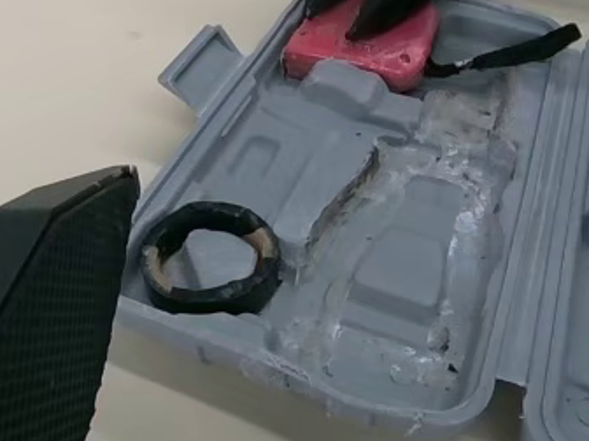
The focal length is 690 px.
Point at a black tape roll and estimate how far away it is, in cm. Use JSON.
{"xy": [246, 294], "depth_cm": 20.1}
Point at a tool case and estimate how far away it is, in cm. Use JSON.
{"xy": [453, 268], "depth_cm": 21.8}
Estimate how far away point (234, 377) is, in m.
0.20
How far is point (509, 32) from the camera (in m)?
0.31
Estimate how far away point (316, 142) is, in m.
0.26
